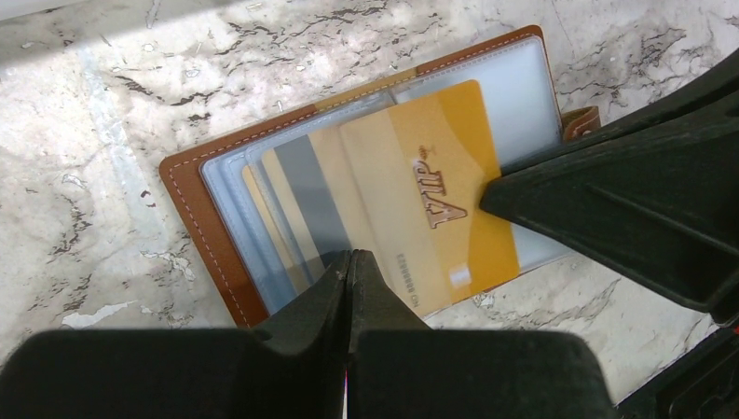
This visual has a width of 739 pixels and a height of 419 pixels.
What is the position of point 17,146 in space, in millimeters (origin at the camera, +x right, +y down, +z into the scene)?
(-104, -18, 119)

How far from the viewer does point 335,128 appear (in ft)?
0.46

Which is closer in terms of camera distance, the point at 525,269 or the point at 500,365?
the point at 500,365

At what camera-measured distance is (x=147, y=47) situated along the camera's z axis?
128mm

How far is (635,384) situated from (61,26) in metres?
0.34

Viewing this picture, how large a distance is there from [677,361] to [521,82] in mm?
243

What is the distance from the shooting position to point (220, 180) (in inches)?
5.20

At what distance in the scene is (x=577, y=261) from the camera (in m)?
0.22

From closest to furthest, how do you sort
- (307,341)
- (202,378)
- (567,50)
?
(202,378) → (307,341) → (567,50)

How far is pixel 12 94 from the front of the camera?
4.60 inches

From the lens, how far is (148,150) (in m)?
0.13

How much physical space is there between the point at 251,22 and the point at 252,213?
6.6 centimetres

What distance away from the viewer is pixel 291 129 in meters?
0.14

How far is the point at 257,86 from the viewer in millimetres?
143

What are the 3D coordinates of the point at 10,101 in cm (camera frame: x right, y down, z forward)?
(-10.4, -3.1, 11.7)

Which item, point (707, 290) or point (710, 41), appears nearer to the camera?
point (707, 290)

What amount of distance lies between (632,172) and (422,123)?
7.2 centimetres

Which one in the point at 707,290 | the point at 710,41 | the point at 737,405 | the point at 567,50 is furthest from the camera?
the point at 737,405

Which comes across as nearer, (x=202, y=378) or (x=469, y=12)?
(x=202, y=378)

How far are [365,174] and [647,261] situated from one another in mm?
105

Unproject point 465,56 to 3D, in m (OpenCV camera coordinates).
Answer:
(0.037, -0.059, 0.156)

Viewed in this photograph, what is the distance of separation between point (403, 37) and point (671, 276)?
0.434 ft

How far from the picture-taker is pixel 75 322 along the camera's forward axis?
0.13 meters
